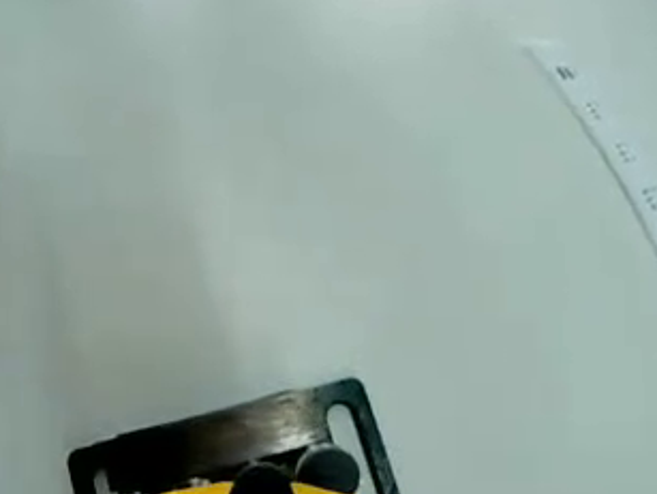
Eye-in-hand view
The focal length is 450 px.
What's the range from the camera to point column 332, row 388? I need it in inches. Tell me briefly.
7.8 in from the camera.

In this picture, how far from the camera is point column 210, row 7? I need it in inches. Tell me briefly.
Somewhere near 12.1 in.

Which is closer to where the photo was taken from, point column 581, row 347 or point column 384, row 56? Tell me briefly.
Point column 581, row 347, it seems.

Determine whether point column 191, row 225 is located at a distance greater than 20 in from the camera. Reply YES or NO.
NO

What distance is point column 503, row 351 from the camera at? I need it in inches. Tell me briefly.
Its depth is about 8.8 in.

